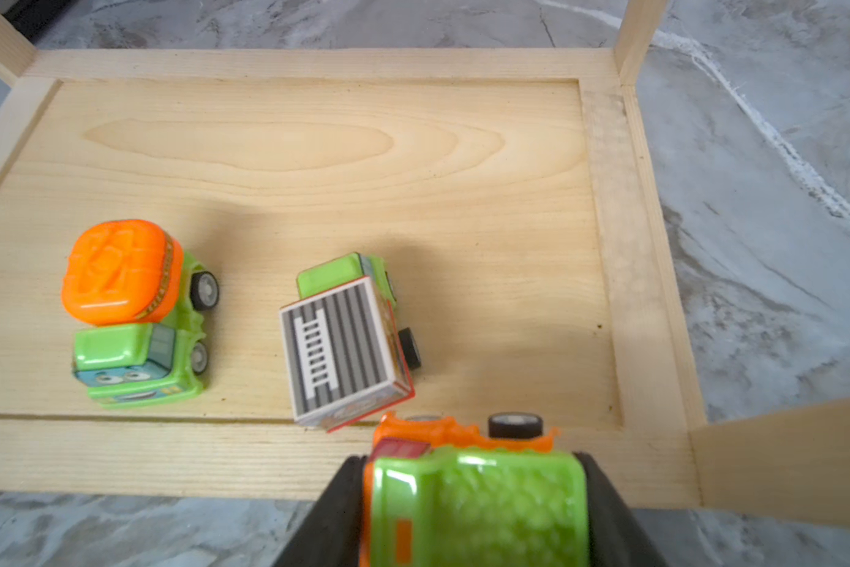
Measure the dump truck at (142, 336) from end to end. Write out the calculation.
Real span ~ 5.5 cm
Endpoints: (135, 219), (147, 405)
Span in the image = sqrt((147 - 135)**2 + (405 - 219)**2) = 186 px
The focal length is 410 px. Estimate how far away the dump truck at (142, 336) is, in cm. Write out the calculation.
Depth = focal length * real span / span in the image = 410 * 5.5 / 186 = 12.1 cm
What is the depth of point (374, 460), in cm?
7.7
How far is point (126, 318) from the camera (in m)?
0.117
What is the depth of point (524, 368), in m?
0.138
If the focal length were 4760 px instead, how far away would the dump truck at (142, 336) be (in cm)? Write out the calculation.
Depth = focal length * real span / span in the image = 4760 * 5.5 / 186 = 140.8 cm
